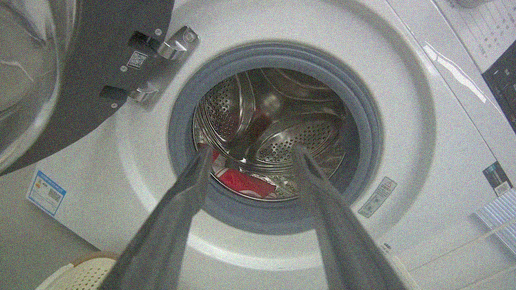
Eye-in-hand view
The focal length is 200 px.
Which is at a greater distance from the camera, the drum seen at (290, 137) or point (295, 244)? drum seen at (290, 137)
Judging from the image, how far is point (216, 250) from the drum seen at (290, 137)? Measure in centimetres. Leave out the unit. 45.1
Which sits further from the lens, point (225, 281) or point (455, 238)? point (455, 238)
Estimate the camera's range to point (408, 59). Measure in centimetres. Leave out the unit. 25.3
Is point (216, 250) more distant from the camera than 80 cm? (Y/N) N
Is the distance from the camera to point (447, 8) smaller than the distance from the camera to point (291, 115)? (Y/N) Y
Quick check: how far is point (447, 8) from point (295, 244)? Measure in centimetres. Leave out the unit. 43.9
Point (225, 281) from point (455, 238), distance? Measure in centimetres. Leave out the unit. 183.3
